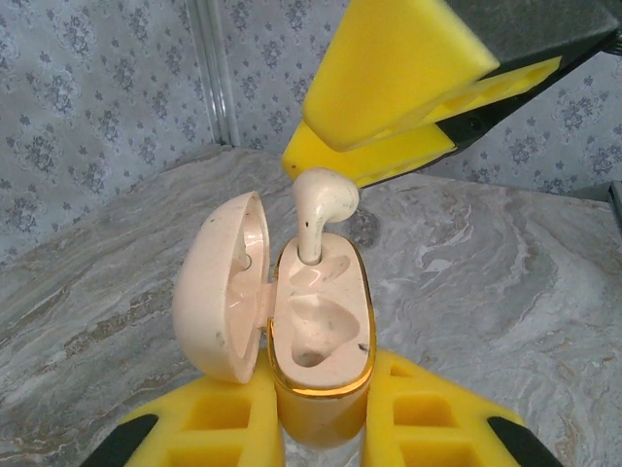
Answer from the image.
[request] What's the depth of the charging case at (316, 429) in this frame, in cm? Number only.
[reply] 7.5
[request] is the camera less than 80 cm away from pixel (605, 110)
(yes/no)
[reply] Yes
[request] How far from the charging case at (316, 429) is the lid at (219, 291), in cm? Number only.
[reply] 3.4
[request] The lid at (219, 291) and pixel (43, 311): which one is nearer to the camera?
[reply] lid at (219, 291)
[request] If I'm looking through this camera, how far away is pixel (422, 136), in cm? Number only.
[reply] 13.9
[request] Which one is closer up, pixel (243, 223) or pixel (174, 139)?
[reply] pixel (243, 223)
[request] Please tell me whether pixel (278, 385) or pixel (41, 293) is farther from the camera.
[reply] pixel (41, 293)
